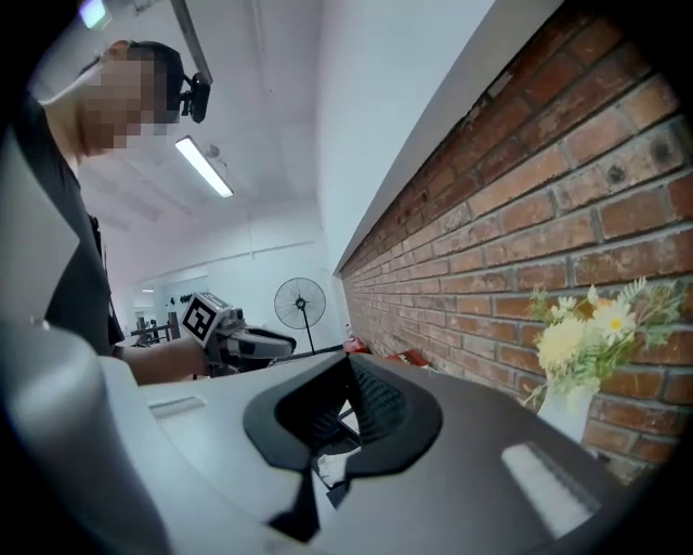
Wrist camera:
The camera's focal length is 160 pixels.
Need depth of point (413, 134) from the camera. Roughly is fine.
276 mm

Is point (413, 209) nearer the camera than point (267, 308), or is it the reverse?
Point (413, 209)

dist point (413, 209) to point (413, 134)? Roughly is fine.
304 mm

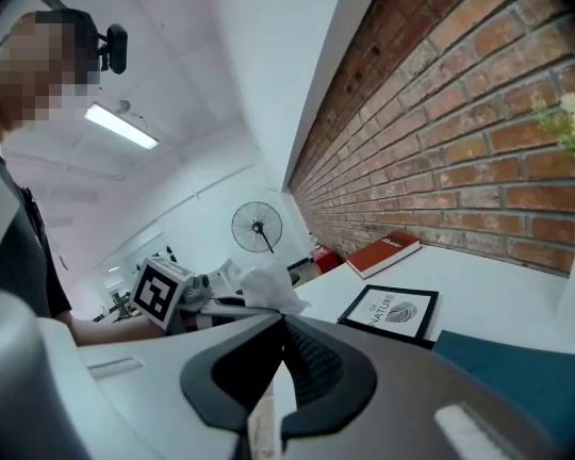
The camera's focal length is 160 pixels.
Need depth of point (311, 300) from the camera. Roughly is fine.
535 mm

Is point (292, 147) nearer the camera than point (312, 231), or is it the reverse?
Point (292, 147)

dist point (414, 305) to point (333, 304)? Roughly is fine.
236 mm

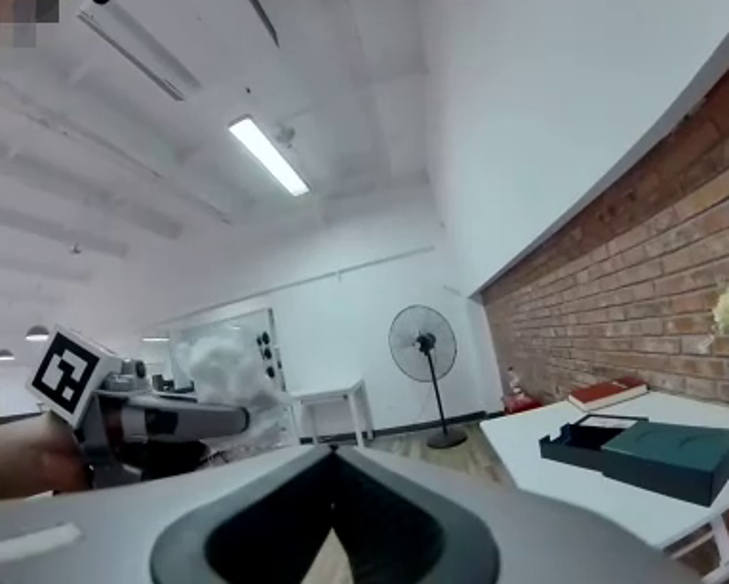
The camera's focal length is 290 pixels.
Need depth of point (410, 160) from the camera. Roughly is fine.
3404 mm

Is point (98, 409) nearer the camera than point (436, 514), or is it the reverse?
Point (436, 514)

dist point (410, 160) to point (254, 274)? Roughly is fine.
2675 mm

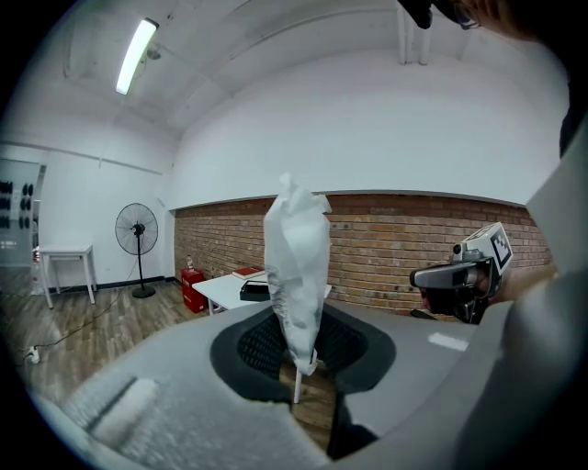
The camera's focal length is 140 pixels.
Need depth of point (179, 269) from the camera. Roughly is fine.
2166 mm

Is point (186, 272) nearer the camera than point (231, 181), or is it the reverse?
Point (231, 181)

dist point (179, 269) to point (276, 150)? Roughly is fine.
2725 mm

